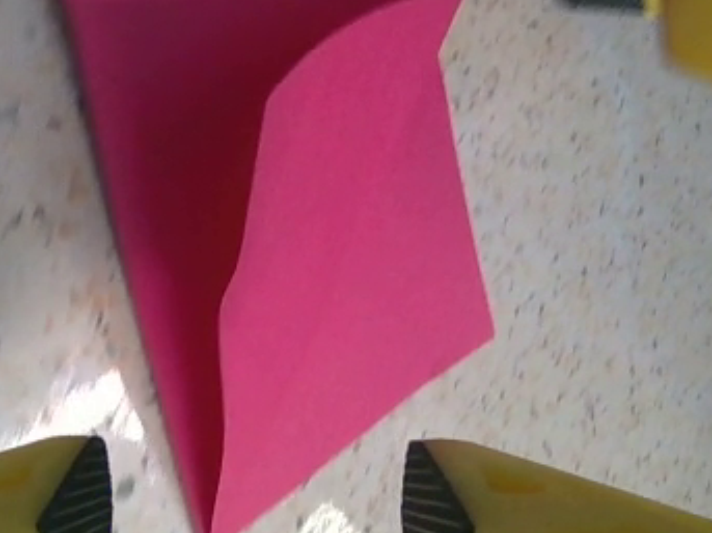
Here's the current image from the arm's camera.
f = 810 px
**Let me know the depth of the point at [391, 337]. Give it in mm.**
188 mm

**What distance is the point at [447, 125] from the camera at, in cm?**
20 cm

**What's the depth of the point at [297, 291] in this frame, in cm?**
16 cm

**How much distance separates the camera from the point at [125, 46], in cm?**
13 cm

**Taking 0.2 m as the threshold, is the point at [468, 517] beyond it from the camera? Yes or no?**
no

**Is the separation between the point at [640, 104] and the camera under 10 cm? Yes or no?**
no

